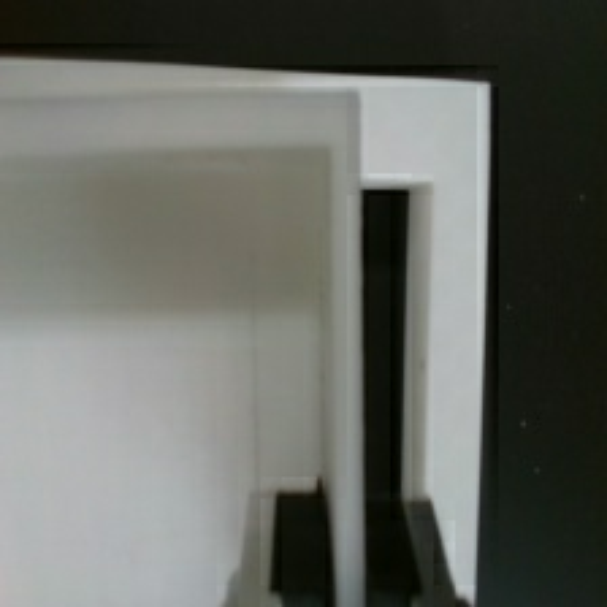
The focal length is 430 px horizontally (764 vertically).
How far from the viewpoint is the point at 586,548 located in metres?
0.193

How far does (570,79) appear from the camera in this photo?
183 millimetres

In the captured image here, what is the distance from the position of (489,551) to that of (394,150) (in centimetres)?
11.2

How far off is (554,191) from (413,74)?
0.222ft

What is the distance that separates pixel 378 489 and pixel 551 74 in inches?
4.89

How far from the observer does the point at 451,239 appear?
0.155 m

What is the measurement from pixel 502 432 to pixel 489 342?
2.3cm

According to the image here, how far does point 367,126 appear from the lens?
0.150 meters

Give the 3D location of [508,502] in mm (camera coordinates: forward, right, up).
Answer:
(190, 88, -51)

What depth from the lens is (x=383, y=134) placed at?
15.2cm

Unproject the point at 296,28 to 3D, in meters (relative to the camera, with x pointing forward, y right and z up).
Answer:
(0.175, -0.005, 0.062)

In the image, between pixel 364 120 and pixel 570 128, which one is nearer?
pixel 364 120

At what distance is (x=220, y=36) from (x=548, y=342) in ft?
0.517

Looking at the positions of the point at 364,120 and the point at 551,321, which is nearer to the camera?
the point at 364,120

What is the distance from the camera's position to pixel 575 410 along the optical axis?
190 mm

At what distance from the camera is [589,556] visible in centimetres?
19.3

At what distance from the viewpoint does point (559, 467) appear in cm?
19.0

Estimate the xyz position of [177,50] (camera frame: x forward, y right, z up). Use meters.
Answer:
(0.173, -0.053, 0.056)

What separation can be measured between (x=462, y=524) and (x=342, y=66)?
0.111 metres

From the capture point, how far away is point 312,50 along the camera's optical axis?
17.6cm

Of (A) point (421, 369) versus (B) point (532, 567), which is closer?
(A) point (421, 369)
